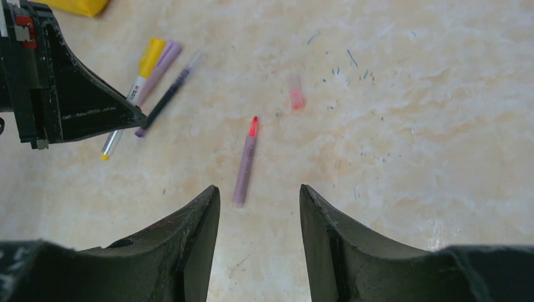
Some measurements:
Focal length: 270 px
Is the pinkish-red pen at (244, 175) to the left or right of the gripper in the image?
left
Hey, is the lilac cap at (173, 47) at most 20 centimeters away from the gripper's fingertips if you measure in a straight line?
no
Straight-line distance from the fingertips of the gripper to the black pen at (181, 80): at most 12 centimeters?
no
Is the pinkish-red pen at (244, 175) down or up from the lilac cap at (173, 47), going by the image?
down
